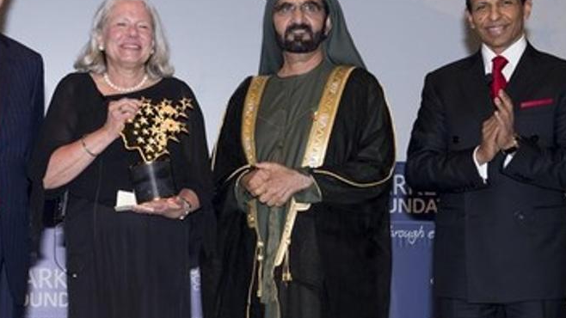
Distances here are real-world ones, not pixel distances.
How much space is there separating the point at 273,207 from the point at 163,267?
46cm

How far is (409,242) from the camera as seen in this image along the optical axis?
600 centimetres

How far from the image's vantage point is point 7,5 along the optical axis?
607 cm

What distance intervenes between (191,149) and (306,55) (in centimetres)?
57

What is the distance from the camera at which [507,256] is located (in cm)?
381

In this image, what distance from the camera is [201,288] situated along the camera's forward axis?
13.4ft

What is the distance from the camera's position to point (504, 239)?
383 cm

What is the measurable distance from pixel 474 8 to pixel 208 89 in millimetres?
2496

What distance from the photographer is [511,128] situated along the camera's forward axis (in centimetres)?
370

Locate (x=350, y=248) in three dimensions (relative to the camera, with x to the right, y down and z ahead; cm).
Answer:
(23, 31, 393)

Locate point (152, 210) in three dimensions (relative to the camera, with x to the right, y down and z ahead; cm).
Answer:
(-42, 16, 358)

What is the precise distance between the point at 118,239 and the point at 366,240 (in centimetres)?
90

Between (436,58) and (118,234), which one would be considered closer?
(118,234)

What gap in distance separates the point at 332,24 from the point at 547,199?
0.96 meters

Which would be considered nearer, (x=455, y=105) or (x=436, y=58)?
(x=455, y=105)

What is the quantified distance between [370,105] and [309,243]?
0.53 metres

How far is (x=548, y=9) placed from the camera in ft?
20.9

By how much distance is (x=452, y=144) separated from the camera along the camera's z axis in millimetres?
3983

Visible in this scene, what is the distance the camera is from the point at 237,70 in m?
6.23

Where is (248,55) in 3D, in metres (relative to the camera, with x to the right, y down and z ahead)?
(-0.19, -0.57, 6.23)
